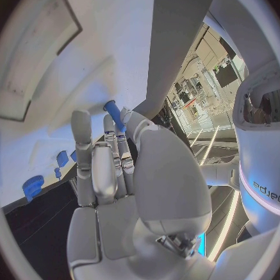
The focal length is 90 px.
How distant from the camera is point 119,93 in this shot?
13.4 centimetres

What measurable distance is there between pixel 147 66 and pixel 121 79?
5.1cm

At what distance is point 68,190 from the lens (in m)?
0.626

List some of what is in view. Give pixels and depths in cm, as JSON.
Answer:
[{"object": "short blue peg", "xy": [113, 114], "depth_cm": 12.5}]

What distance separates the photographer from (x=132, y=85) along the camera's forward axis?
0.141 metres

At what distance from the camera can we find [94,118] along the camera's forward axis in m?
0.134

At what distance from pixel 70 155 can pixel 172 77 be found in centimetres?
32.4

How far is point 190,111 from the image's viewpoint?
8.675ft

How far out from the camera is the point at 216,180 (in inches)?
11.44

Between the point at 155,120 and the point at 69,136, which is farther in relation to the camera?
the point at 155,120

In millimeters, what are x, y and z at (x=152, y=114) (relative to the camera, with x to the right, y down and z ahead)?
(80, -126, 530)

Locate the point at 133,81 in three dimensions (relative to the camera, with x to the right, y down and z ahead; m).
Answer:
(-0.011, -0.079, 0.134)

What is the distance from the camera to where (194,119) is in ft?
8.839

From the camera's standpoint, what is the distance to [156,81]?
0.189 meters

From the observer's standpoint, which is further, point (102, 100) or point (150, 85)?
point (150, 85)

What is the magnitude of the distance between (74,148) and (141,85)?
17.7 centimetres

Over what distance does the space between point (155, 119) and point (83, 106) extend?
634mm

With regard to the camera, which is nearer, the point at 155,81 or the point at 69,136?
the point at 69,136
